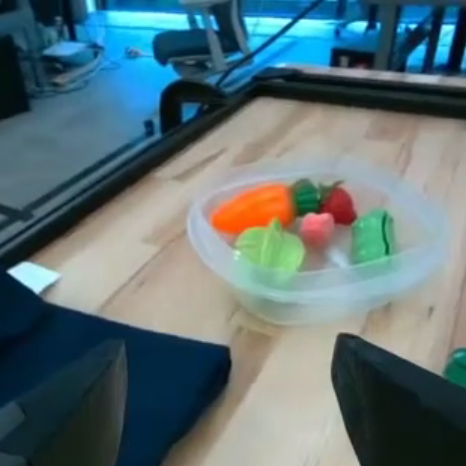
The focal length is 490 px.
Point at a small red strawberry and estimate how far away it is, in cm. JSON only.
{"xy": [335, 199], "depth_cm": 41.0}
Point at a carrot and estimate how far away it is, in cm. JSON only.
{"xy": [262, 203], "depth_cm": 39.6}
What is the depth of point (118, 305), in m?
0.359
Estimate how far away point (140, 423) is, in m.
0.245
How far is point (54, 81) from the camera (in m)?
3.765
